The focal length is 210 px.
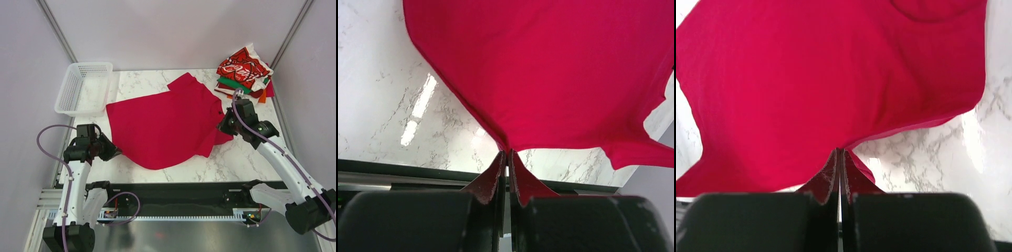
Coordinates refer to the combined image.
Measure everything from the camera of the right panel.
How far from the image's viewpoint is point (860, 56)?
30.8 cm

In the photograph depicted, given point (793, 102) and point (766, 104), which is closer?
point (793, 102)

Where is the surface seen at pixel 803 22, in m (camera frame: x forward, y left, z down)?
(0.339, 0.066, -0.173)

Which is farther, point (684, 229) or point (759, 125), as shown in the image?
point (759, 125)

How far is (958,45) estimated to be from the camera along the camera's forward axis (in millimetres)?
252

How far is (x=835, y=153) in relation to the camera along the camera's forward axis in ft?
0.439

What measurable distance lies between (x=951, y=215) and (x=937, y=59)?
276 millimetres

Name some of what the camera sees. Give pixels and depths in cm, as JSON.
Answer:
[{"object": "cloth", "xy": [823, 78], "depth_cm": 34.3}]

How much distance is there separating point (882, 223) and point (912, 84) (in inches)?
11.00

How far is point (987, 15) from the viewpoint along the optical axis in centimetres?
23.8

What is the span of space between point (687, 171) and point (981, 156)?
623 millimetres

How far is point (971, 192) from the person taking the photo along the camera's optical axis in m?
0.279

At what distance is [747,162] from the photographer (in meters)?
0.466

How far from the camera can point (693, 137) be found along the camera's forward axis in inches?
21.64

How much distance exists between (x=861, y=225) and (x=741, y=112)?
0.473m

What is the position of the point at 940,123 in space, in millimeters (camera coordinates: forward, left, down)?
(280, -133, -4)

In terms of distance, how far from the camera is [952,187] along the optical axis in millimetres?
289
